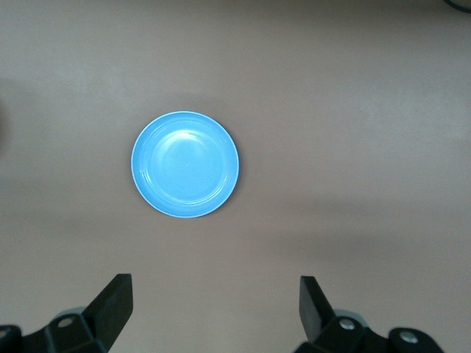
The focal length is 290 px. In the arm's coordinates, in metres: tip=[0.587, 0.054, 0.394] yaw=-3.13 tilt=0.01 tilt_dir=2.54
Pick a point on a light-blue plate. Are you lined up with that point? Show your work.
Light-blue plate: at (185, 158)
Where the gripper would land: (227, 184)
Error right in the image ≈ -0.079 m
Error up in the image ≈ 0.051 m
Image right, in the arm's axes = (cos(yaw), sin(yaw)) = (cos(-3.13), sin(-3.13)) = (-1.000, -0.012)
Image up, in the arm's axes = (-sin(yaw), cos(yaw)) = (0.012, -1.000)
Move = error right · image right + error up · image up = -0.079 · (-1.000, -0.012) + 0.051 · (0.012, -1.000) = (0.080, -0.050) m
Target = tip + move = (0.587, 0.054) + (0.080, -0.050) = (0.667, 0.004) m
Distance to move = √(0.080² + (-0.050)²) = 0.094 m
Lined up (within 0.02 m)? 0.094 ≥ 0.02, so no
